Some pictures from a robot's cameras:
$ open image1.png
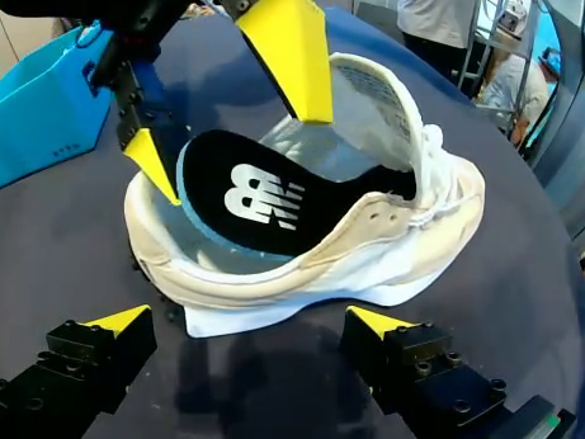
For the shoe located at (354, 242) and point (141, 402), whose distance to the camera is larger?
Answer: Point (141, 402), it's more distant.
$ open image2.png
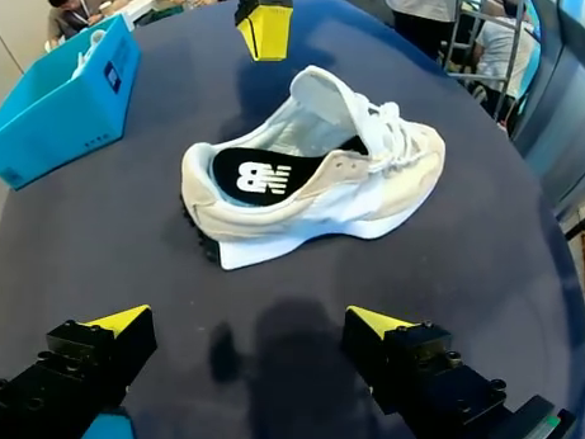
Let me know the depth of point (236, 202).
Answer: I'd say 20 centimetres.
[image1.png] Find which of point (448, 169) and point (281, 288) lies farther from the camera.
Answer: Point (448, 169) is the more distant one.
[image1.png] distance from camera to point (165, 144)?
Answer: The depth is 10 centimetres.
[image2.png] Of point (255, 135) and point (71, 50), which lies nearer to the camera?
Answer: I'd say point (255, 135).
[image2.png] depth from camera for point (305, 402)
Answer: Depth: 20 centimetres.
